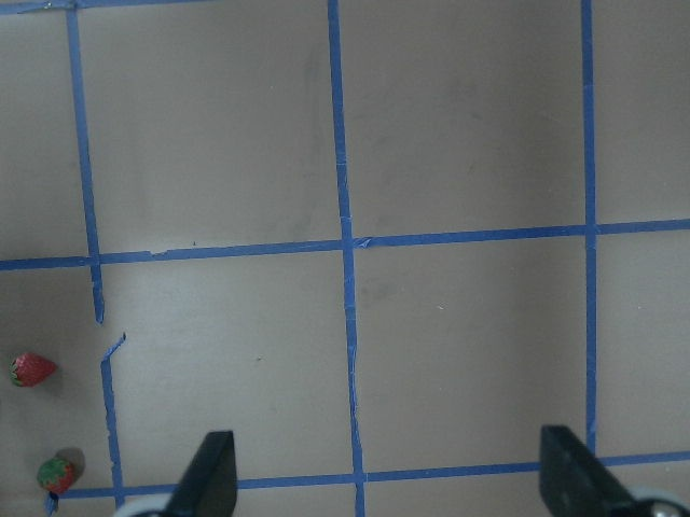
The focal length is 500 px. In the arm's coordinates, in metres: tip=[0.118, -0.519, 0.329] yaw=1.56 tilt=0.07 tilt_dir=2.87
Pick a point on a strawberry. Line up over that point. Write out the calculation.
Strawberry: pixel (29, 368)
Where the gripper would land: (357, 307)
Offset right in the image ≈ -0.308 m
Offset up in the image ≈ -0.048 m
Image right, in the arm's axes = (cos(yaw), sin(yaw)) = (cos(1.56), sin(1.56)) = (0.011, 1.000)
Image up, in the arm's axes = (-sin(yaw), cos(yaw)) = (-1.000, 0.011)
Move = offset right × image right + offset up × image up = -0.308 × (0.011, 1.000) + (-0.048) × (-1.000, 0.011) = (0.045, -0.309) m
New position = tip + move = (0.118, -0.519) + (0.045, -0.309) = (0.163, -0.828) m
Distance to move = √(0.045² + (-0.309)²) = 0.312 m
Lined up before the move (within 0.02 m)? 0.312 ≥ 0.02, so no
